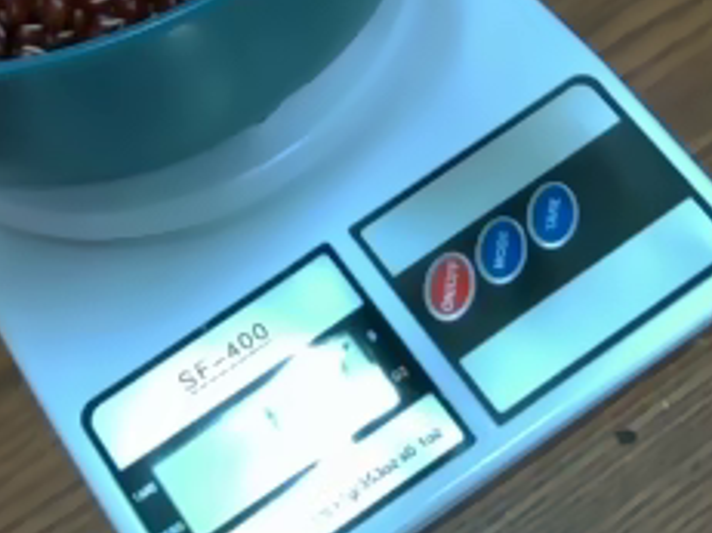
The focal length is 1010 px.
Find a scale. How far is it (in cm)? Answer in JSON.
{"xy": [319, 315], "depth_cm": 22.3}
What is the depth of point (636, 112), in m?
0.231
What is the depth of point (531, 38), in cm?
24.0
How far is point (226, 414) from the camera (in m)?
0.219
